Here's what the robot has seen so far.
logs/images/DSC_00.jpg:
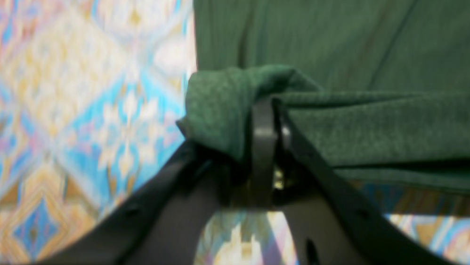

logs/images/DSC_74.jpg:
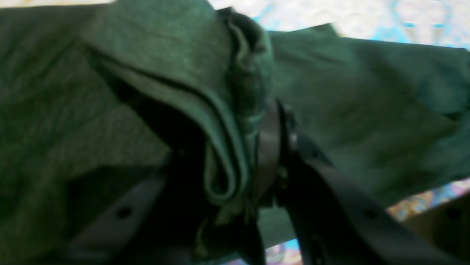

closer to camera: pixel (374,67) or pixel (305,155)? Pixel (305,155).
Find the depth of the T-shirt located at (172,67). 0.091m.
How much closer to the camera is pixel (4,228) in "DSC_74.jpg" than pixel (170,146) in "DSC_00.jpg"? 0.069m.
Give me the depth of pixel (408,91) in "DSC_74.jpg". 0.246m.
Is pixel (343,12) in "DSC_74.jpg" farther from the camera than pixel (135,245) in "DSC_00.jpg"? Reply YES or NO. YES.
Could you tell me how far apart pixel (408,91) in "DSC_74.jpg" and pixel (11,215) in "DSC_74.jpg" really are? 0.318m.
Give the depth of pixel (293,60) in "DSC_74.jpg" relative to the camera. 0.201m.
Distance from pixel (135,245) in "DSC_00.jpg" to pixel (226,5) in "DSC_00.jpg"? 0.227m.
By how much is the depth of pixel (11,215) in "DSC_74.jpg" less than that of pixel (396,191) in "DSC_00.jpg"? 0.026m.
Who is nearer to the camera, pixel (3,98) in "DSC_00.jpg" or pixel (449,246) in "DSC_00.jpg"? Pixel (449,246) in "DSC_00.jpg".
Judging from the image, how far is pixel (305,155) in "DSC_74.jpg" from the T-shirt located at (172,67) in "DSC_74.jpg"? 0.056m.
